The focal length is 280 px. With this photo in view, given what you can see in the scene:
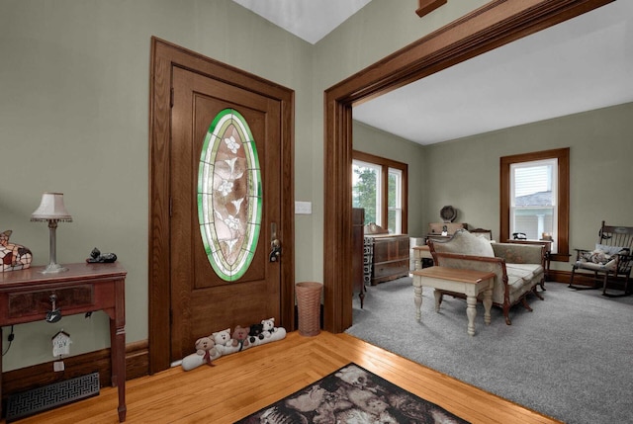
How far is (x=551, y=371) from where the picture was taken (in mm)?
2061

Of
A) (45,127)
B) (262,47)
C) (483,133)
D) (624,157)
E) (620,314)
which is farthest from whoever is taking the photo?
(483,133)

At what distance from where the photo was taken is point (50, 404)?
5.14 feet

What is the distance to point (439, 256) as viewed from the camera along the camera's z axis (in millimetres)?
3455

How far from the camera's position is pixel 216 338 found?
221cm

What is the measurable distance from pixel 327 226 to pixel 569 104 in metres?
4.75

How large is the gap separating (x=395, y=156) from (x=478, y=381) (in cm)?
488

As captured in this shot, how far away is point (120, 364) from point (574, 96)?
6.20 m

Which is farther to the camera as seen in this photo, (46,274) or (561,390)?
(561,390)

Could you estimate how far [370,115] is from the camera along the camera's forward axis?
4.96 metres

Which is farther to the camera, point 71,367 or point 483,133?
point 483,133

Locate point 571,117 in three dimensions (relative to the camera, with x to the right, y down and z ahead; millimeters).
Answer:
(4593, -1713, 5016)

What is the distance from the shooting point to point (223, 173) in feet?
7.73

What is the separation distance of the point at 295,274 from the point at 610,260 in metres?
4.80

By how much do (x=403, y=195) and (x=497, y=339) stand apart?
4.10 m

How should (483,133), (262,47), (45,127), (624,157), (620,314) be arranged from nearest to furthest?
(45,127) < (262,47) < (620,314) < (624,157) < (483,133)

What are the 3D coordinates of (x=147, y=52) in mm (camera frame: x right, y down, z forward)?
(-1204, -1137, 1985)

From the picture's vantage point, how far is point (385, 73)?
227 cm

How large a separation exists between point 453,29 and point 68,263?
287 centimetres

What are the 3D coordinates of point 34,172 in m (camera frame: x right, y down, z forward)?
(-1.66, -0.23, 1.63)

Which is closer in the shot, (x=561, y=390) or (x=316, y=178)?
(x=561, y=390)

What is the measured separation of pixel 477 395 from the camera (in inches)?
69.3

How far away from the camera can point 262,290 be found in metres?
2.56
